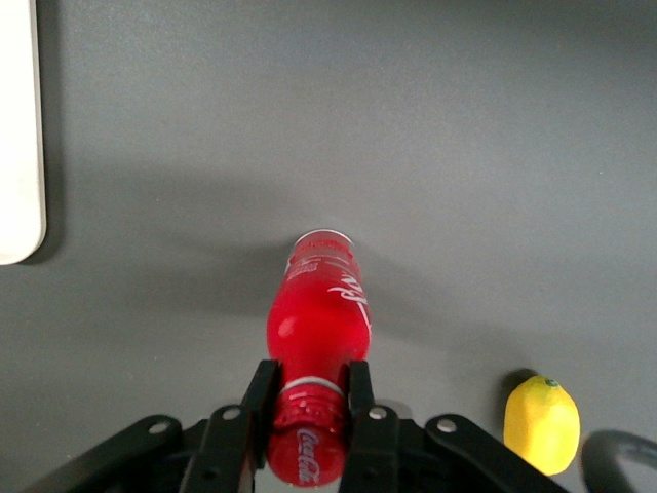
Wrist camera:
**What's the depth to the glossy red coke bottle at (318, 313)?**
0.166 m.

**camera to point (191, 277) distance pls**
0.294 m.

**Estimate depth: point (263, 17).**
0.247 m.

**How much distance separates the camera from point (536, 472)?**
0.084 m.

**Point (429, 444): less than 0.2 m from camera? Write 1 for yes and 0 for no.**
1

